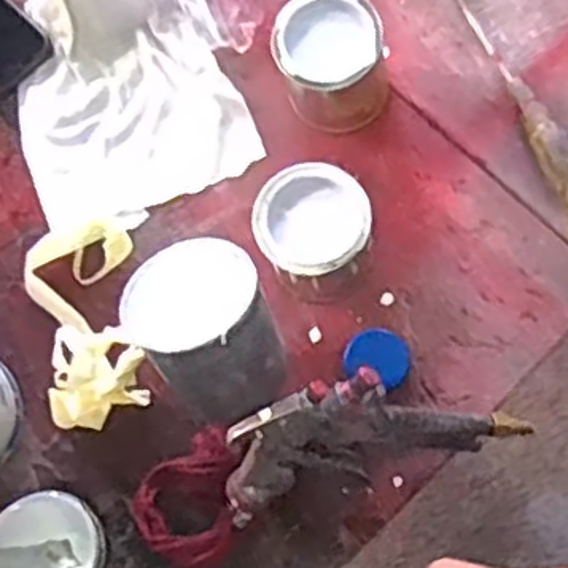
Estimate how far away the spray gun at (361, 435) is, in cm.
57.2
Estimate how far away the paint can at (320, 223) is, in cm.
62.1
